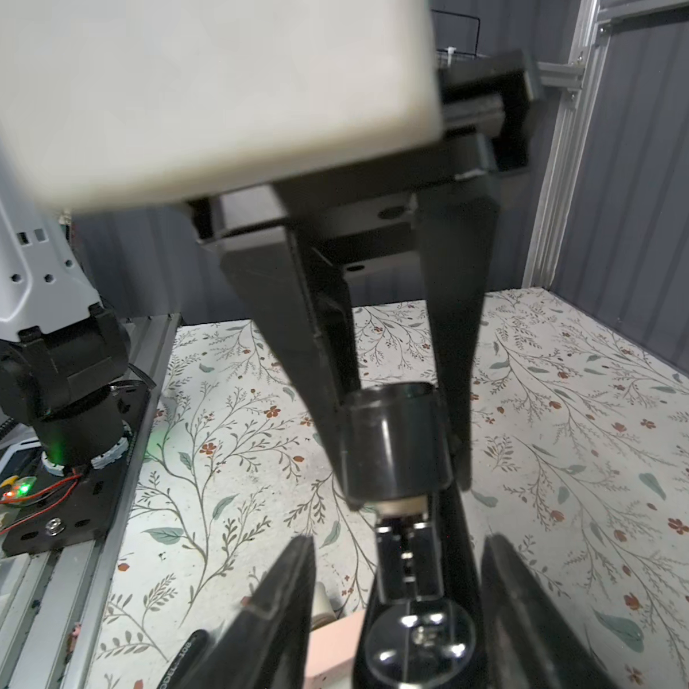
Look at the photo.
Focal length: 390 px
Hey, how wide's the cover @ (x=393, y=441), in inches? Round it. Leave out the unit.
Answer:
1
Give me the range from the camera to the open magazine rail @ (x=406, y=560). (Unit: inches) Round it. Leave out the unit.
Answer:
3
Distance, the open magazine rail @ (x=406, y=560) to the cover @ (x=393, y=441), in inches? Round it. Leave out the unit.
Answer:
1
